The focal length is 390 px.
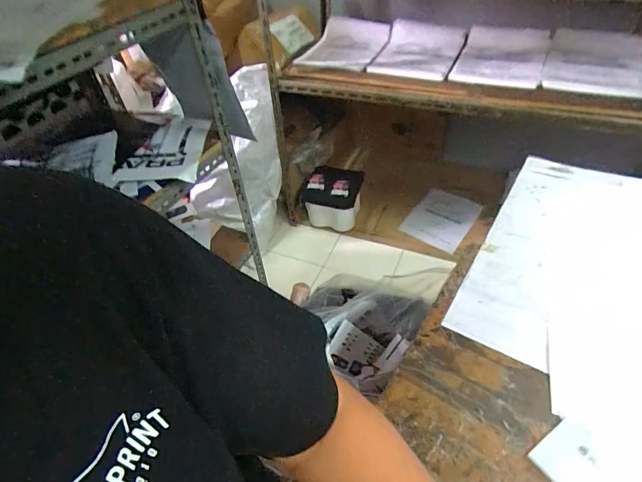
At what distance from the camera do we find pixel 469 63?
151.2 cm

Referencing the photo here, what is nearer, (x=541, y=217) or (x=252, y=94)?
(x=541, y=217)

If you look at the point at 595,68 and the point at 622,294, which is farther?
the point at 595,68

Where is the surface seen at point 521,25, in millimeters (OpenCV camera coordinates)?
(726, -780, 1396)

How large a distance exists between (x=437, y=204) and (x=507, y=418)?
1.631 metres

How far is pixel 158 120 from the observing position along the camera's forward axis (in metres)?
1.072

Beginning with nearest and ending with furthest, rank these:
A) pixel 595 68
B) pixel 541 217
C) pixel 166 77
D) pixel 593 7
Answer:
pixel 541 217 < pixel 166 77 < pixel 593 7 < pixel 595 68

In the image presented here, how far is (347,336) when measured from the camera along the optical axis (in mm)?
801

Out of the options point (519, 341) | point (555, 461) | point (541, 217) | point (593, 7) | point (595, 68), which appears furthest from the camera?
point (595, 68)

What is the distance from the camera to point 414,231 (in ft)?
6.136

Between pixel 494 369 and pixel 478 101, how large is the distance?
1.018 metres

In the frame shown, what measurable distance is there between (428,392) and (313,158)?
1.613 metres

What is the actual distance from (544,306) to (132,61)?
164.2 centimetres

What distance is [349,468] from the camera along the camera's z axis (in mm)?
307

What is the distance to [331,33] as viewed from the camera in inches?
67.54

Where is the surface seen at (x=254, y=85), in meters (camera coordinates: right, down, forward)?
(-0.251, -0.585, 1.454)

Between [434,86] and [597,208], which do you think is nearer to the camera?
[597,208]

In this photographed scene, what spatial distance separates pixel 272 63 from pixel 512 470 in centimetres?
142.4

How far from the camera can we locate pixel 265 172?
162.0 centimetres

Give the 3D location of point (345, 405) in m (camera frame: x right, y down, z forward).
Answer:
(0.021, 0.136, 0.321)

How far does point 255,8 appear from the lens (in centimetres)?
139.8

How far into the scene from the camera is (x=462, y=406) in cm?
46.5

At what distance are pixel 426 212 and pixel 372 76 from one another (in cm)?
80.0
